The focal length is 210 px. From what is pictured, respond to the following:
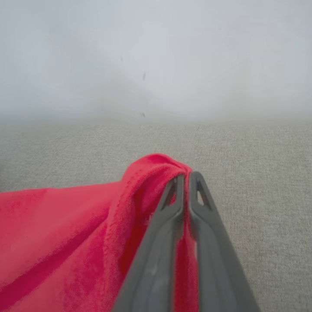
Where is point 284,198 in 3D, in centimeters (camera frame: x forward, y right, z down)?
(16.0, 10.5, 3.5)

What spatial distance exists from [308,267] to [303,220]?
0.03m

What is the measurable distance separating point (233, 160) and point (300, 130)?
0.298 ft

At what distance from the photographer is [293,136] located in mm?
201

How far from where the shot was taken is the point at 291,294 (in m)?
0.12

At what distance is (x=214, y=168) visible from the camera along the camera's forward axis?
18.6 centimetres

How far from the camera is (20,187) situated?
7.81 inches

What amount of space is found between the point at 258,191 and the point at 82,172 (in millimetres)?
152

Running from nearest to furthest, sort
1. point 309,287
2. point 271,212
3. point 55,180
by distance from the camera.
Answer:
point 309,287
point 271,212
point 55,180

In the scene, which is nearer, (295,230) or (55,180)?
(295,230)

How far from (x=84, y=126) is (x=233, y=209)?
0.17m

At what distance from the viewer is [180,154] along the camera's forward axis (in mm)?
200

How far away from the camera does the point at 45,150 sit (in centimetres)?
21.9

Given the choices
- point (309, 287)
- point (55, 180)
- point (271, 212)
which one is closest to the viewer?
point (309, 287)

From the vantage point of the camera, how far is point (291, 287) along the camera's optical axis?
0.12m

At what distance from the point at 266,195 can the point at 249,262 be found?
0.181ft

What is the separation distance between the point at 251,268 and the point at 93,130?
0.19 m

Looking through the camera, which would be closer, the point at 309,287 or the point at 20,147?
the point at 309,287

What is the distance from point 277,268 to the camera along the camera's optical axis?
132 millimetres

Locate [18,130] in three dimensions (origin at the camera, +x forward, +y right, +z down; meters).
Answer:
(0.242, -0.139, -0.026)

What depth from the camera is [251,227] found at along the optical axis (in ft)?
0.49

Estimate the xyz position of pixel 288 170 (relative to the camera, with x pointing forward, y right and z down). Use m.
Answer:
(0.176, 0.119, 0.014)
